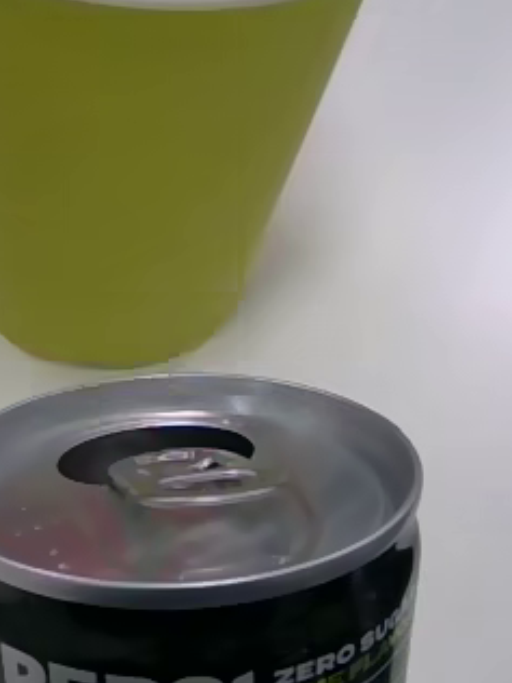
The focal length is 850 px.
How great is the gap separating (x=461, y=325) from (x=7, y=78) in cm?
30.4

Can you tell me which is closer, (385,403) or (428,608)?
(428,608)

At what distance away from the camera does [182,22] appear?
0.26 metres

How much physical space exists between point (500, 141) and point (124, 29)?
1.320ft

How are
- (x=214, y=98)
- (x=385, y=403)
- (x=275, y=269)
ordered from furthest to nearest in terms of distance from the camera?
(x=275, y=269) > (x=385, y=403) > (x=214, y=98)

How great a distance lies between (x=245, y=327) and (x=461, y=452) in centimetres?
13.4

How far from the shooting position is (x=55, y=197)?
1.093ft

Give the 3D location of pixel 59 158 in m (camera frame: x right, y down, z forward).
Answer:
(-0.072, -0.066, 0.314)

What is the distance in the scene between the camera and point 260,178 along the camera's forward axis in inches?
14.03

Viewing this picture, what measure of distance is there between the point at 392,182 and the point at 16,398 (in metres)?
0.28

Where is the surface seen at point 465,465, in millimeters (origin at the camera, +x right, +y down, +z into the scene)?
(109, 65, 445)

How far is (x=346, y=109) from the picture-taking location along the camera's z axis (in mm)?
597

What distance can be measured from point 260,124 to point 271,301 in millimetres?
178

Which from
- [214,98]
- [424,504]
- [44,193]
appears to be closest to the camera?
[214,98]

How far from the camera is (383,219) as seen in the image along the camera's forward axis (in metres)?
0.54

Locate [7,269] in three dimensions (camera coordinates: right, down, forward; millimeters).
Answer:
(-113, -33, 385)

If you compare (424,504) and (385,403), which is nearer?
(424,504)

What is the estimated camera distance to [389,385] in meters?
0.47

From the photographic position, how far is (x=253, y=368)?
1.503 ft

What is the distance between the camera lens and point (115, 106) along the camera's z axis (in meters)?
0.29

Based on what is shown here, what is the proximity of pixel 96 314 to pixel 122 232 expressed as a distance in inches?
2.50

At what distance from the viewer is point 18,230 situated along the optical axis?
0.36m

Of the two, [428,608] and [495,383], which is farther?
[495,383]
